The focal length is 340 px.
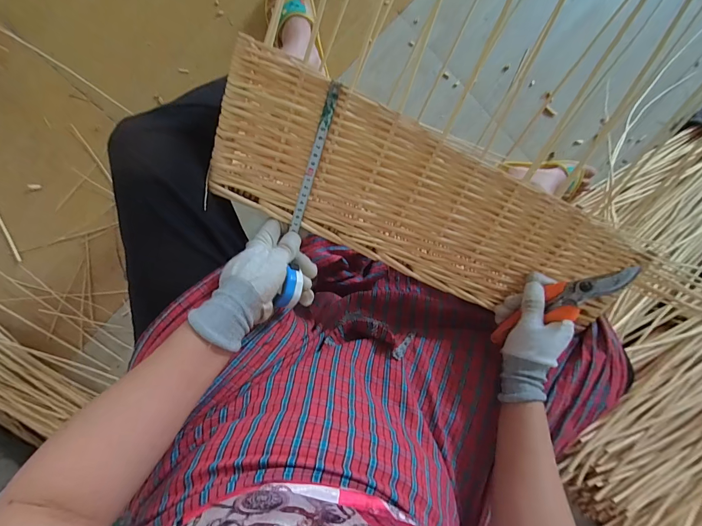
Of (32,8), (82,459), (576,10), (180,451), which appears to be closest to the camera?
(82,459)

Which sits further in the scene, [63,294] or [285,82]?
[63,294]

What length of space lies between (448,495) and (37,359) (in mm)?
794

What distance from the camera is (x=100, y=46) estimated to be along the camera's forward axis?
678mm

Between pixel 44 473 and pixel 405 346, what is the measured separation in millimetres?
394

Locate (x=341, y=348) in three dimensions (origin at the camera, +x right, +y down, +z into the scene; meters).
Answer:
(-0.013, 0.117, 0.469)

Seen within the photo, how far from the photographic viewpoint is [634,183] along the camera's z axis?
0.80 meters

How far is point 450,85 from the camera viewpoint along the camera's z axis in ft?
2.49

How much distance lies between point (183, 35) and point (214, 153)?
480 millimetres

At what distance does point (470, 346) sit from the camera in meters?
0.52

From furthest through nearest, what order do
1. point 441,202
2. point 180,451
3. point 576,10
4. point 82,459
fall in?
1. point 576,10
2. point 441,202
3. point 180,451
4. point 82,459

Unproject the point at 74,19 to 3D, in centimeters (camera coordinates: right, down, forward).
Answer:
(-54.1, -47.8, 67.0)

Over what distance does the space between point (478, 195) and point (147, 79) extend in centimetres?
68.9

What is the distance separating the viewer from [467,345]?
52.1cm

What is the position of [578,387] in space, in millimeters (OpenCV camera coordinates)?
(311, 170, 468)

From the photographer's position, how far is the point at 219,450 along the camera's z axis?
335 mm

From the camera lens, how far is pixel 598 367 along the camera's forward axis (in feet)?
1.54

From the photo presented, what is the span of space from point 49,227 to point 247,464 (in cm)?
67.9

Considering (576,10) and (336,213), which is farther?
(576,10)

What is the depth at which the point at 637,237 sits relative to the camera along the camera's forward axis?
76.9 cm

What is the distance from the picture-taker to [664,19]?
79.5 centimetres

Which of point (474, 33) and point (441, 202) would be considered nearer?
point (441, 202)

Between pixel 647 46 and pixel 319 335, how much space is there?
967 millimetres
